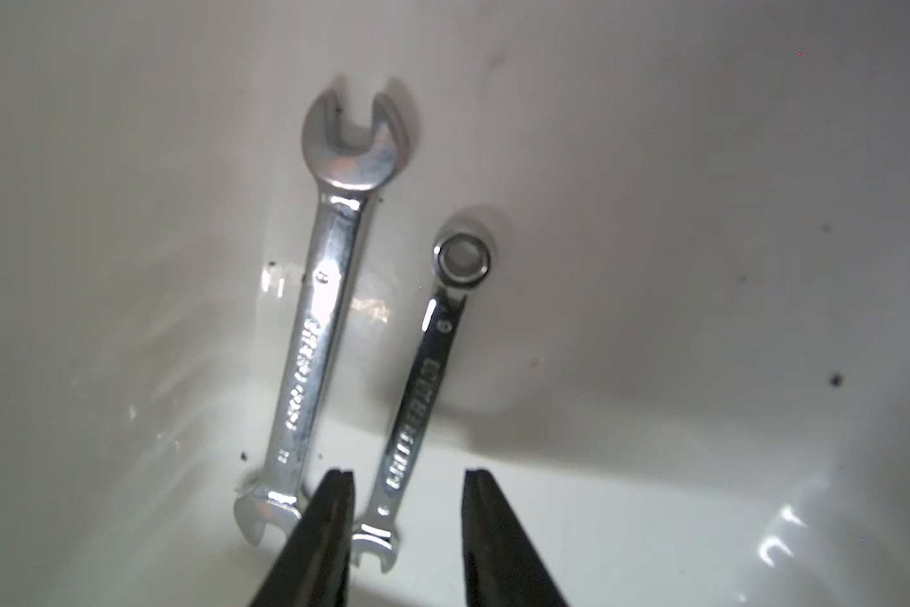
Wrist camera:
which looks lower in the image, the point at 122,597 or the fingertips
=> The point at 122,597.
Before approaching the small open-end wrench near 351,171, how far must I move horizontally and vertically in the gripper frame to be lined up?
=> Left 1.0 centimetres, up 6.2 centimetres.
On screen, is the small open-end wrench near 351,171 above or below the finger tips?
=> Above.
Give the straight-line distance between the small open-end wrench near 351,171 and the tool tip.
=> ~6.6 centimetres.
